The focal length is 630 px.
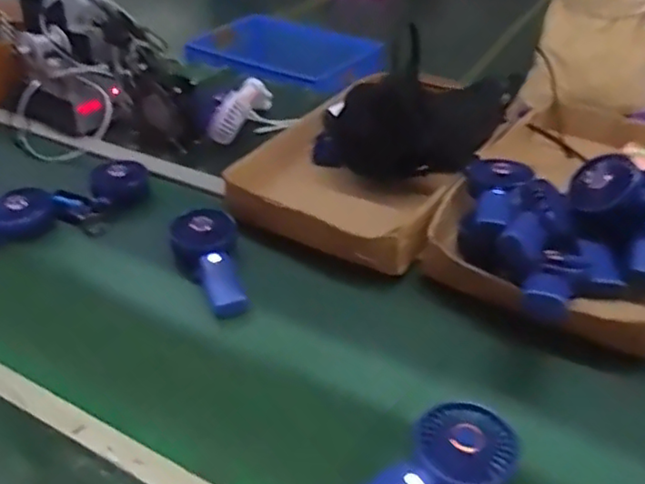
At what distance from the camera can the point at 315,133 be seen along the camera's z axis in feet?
3.474

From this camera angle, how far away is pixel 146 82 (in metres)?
1.034

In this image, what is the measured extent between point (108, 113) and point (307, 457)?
2.231 feet

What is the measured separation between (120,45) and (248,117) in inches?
9.91

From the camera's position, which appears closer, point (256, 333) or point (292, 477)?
point (292, 477)

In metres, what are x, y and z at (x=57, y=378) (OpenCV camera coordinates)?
(-0.321, 0.166, 0.744)

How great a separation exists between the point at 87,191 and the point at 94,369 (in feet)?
0.941

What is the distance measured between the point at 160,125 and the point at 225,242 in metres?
0.336

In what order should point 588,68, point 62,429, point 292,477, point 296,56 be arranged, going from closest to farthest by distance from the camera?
point 62,429 → point 292,477 → point 588,68 → point 296,56

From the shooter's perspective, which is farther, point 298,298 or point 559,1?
point 559,1

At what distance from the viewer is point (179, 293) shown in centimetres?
77.6

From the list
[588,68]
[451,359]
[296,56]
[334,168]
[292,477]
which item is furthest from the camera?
[296,56]

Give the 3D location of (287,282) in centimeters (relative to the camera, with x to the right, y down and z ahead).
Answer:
(-4.5, 5.1, 79.5)

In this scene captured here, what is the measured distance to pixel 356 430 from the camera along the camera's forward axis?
683 millimetres

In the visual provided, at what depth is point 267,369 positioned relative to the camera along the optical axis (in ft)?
2.391

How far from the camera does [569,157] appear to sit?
1.045 m

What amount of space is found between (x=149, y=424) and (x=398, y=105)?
0.605 metres

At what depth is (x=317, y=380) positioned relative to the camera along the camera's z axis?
2.354ft

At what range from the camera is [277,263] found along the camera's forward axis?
0.812m

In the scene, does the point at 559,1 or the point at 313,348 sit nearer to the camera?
the point at 313,348

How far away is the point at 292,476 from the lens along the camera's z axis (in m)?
0.667

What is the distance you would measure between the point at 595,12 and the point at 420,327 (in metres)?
1.488

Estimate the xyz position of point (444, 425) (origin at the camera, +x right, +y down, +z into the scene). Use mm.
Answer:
(109, 165, 569)
